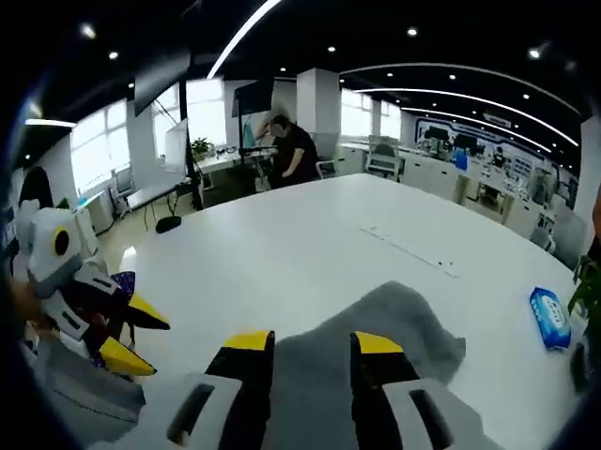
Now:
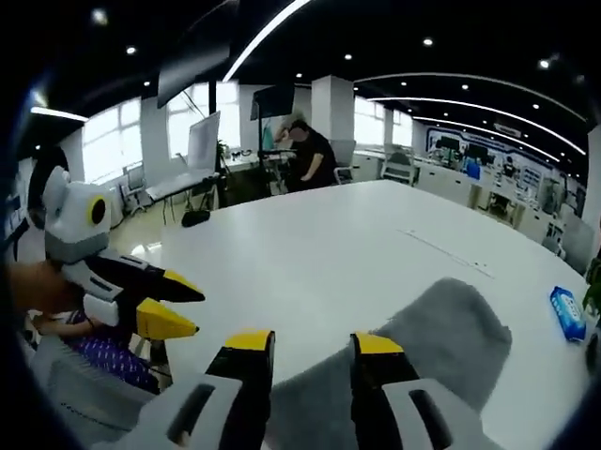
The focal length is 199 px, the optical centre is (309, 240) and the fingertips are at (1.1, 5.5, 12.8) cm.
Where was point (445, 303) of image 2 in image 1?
[385, 309]
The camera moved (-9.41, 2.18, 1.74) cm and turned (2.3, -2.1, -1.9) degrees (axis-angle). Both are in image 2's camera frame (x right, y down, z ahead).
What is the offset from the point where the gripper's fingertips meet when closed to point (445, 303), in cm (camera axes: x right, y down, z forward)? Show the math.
In image 1: (385, 309)
Lens distortion: too large to triangulate
Depth ~ 26.1 cm
Right of the camera ~ 22.5 cm
Down from the camera ~ 10.4 cm
From the fingertips = (right, down, depth) - fingertips = (22.5, 10.4, 26.1) - (1.1, 5.5, 12.8) = (21.4, 4.9, 13.3) cm
Between the fingers? no
